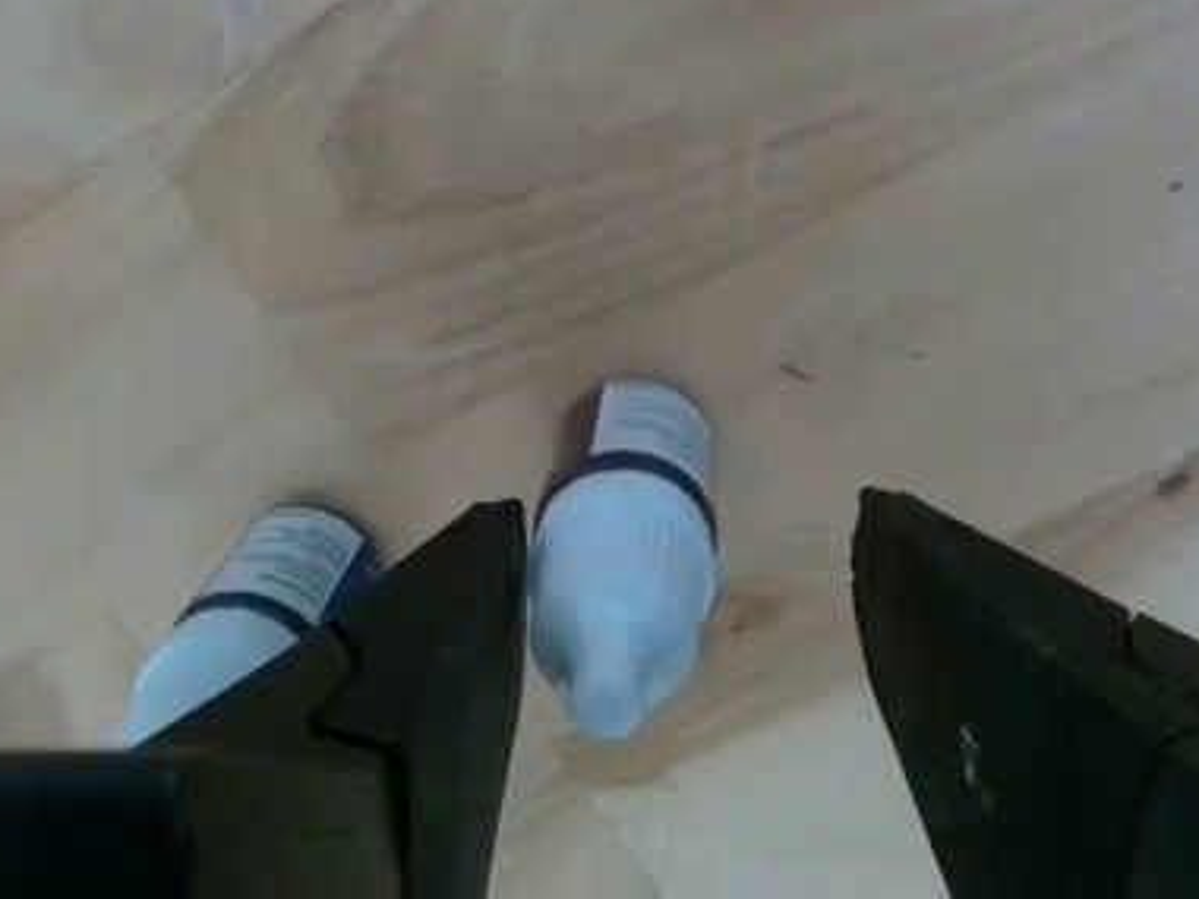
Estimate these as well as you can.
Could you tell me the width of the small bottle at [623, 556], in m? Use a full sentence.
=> A gripper closing on the small bottle at [623, 556] needs an opening of about 0.017 meters.
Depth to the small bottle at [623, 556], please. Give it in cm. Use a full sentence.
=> The camera is separated from the small bottle at [623, 556] by 9.2 centimeters.
